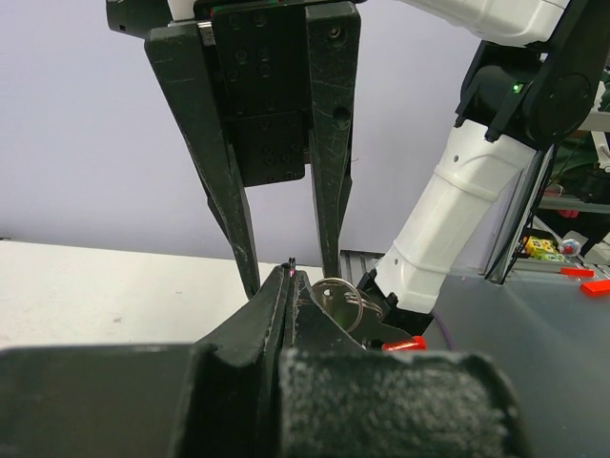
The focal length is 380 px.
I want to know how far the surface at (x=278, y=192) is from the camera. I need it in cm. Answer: 69.9 cm
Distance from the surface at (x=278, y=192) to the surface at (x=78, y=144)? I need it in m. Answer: 0.372 m
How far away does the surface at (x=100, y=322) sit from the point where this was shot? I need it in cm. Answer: 54.5 cm
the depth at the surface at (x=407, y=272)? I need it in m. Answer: 0.386 m
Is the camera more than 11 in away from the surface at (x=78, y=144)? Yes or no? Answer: Yes
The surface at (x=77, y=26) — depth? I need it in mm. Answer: 580 mm
